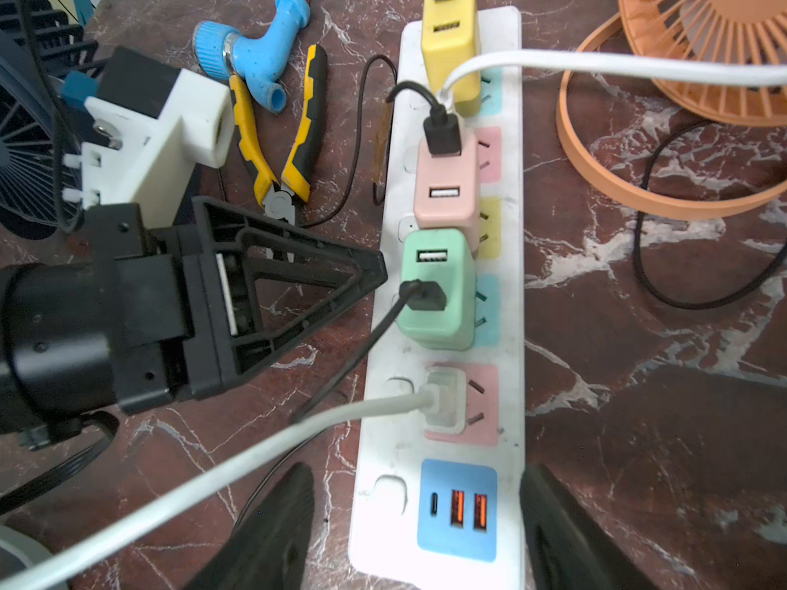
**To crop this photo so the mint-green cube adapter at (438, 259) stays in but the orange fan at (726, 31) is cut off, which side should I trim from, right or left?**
right

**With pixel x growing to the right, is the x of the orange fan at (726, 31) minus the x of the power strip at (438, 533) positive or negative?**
positive

